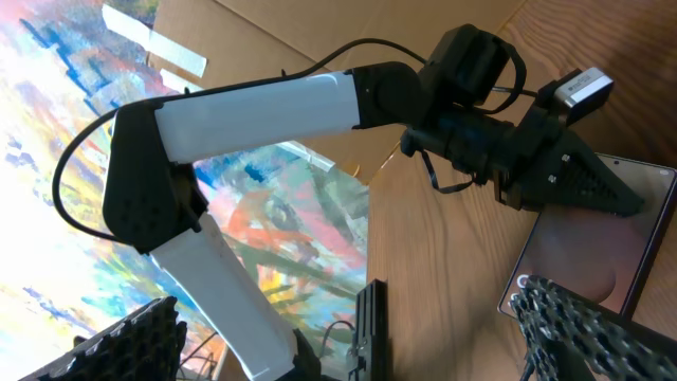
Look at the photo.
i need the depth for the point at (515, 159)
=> roughly 29.5 centimetres
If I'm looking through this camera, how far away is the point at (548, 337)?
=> roughly 7.5 centimetres
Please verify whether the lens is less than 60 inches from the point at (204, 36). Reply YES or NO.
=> YES
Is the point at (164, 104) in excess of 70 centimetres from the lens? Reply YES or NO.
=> NO
